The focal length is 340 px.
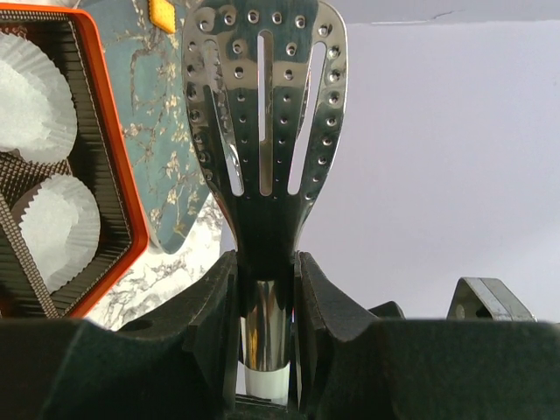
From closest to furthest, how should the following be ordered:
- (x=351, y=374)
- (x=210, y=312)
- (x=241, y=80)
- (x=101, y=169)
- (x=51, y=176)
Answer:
1. (x=351, y=374)
2. (x=210, y=312)
3. (x=241, y=80)
4. (x=51, y=176)
5. (x=101, y=169)

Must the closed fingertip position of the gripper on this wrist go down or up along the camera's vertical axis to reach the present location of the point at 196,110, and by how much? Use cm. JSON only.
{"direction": "up", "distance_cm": 5.2}

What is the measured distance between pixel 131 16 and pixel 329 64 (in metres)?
0.35

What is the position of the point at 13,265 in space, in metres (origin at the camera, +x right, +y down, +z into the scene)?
(-0.169, 0.032, 0.212)

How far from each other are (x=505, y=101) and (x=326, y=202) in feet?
1.33

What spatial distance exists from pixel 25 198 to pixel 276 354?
210 millimetres

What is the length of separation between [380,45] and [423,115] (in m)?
0.18

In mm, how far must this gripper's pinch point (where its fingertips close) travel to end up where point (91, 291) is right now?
196

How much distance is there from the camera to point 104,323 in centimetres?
36.4

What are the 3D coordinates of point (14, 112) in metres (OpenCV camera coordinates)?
(-0.190, -0.072, 0.240)

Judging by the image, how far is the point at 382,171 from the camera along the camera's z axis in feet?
2.30

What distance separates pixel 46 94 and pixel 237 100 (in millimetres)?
228

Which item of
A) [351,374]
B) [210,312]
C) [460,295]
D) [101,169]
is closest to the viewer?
[351,374]

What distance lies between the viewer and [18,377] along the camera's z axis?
0.03 meters

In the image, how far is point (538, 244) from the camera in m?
0.65

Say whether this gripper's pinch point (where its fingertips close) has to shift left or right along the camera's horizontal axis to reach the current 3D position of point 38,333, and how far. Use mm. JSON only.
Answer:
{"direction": "left", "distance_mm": 17}

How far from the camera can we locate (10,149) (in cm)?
21.7

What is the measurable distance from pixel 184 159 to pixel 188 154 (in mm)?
16

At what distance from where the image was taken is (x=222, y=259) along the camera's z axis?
0.414 ft

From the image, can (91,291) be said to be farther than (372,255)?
No

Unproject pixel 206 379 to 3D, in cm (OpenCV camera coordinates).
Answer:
(-1.6, 3.5, 7.1)

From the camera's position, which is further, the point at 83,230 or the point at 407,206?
the point at 407,206

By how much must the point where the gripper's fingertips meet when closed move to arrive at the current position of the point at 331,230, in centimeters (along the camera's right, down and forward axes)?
(10.6, 1.5, 56.0)

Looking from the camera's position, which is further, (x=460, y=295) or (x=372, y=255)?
(x=372, y=255)

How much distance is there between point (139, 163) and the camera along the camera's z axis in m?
0.40

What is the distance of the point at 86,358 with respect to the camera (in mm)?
35

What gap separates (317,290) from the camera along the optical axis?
3.74 inches
